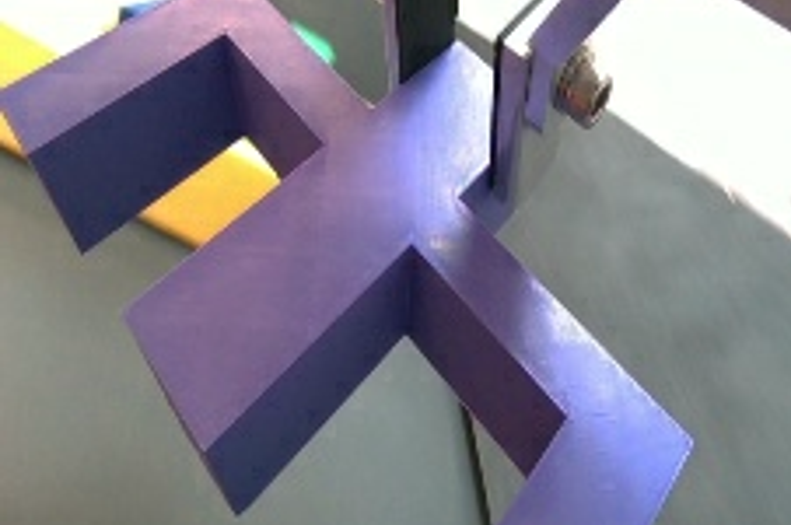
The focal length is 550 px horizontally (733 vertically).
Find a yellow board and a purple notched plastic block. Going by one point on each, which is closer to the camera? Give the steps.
Yellow board: pixel (194, 211), depth ≈ 31.1 cm
Purple notched plastic block: pixel (369, 239), depth ≈ 12.1 cm
Comparison: 12.1 < 31.1
Closer: purple notched plastic block
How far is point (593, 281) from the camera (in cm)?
36.6
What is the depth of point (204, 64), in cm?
14.8
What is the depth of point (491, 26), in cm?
64.9
